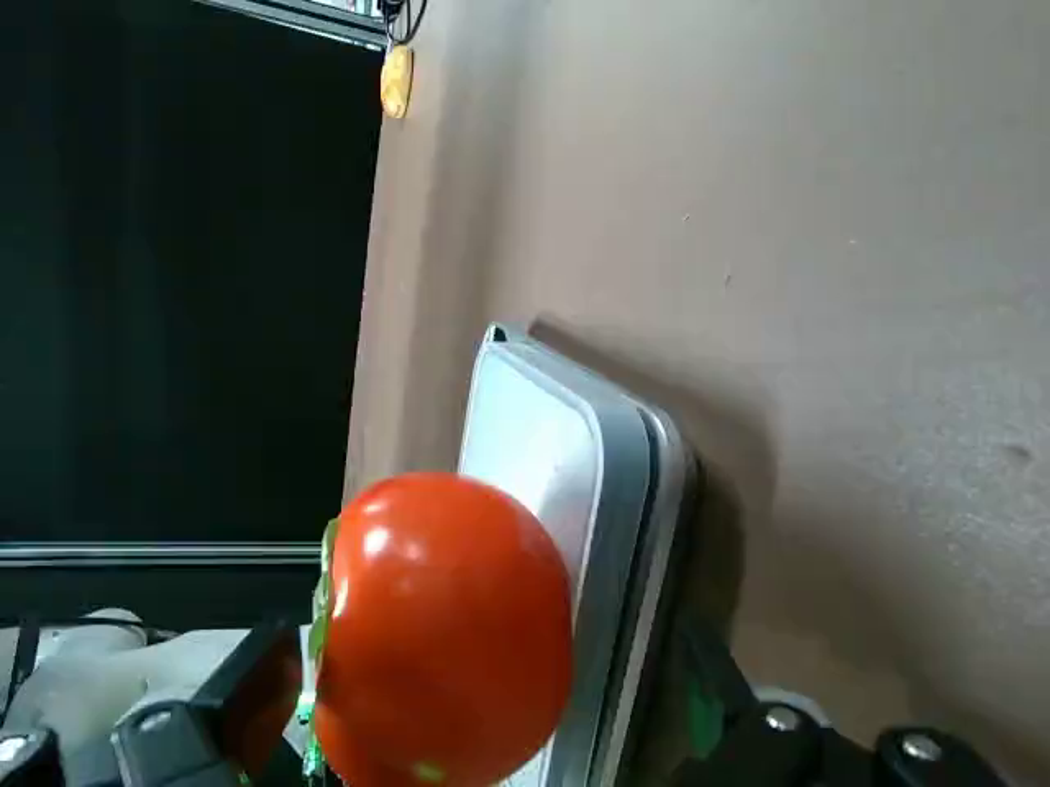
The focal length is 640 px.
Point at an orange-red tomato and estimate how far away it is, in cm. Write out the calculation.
Location: (447, 676)
Opposite edges: (328, 630), (570, 630)
Span in pixels = 570 - 328 = 242 px
True span ≈ 5.6 cm
Distance from the camera = focal length * true span / span in pixels = 640 * 5.6 / 242 = 14.8 cm
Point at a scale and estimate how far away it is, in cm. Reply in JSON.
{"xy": [596, 459], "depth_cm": 17.0}
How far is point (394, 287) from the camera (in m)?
0.865
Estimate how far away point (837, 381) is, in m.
0.141
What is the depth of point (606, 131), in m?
0.266
